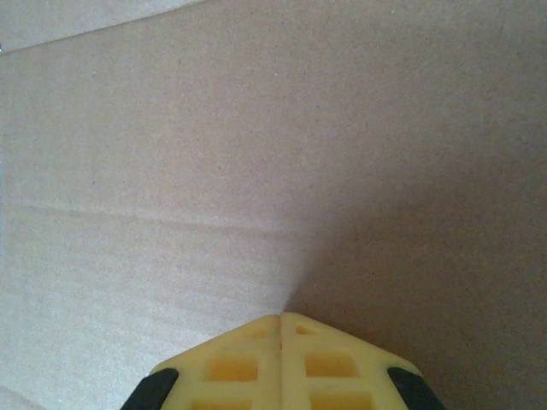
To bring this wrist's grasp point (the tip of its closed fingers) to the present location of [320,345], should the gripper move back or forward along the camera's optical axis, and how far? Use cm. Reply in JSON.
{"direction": "back", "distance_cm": 2.1}

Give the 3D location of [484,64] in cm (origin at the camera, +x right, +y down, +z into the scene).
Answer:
(4.6, -3.1, 7.3)

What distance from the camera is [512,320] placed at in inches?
2.84

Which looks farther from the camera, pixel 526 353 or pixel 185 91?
pixel 185 91

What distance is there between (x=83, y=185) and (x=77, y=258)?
0.097ft

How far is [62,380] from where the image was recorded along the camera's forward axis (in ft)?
0.47

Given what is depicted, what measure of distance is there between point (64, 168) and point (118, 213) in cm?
3.6

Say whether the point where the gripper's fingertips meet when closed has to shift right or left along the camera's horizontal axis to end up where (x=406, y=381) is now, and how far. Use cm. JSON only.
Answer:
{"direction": "right", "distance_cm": 2.1}

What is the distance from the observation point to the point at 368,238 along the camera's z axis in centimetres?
8.5

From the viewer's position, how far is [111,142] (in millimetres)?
125

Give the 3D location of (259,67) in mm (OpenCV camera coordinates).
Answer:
(-4, -41, 97)

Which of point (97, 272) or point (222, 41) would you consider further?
point (97, 272)

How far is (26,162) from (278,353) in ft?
0.48

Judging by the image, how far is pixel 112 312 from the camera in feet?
0.42

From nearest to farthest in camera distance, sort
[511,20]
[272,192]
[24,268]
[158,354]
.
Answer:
[511,20], [272,192], [158,354], [24,268]

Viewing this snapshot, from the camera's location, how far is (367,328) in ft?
0.28

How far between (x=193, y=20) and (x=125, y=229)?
0.247ft

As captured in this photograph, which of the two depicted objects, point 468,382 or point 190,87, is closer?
point 468,382

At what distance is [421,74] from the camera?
0.258ft

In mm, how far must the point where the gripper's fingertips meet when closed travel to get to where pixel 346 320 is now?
19

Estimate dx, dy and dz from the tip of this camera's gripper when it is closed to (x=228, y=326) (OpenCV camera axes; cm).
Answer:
(-1.6, 0.2, 1.1)

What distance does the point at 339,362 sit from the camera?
71mm

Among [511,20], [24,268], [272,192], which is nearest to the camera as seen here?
[511,20]

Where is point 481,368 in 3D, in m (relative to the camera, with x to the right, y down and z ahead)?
(0.047, 0.036, 0.075)

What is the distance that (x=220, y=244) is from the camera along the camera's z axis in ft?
0.34

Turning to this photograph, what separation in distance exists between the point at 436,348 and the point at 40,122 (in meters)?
0.17
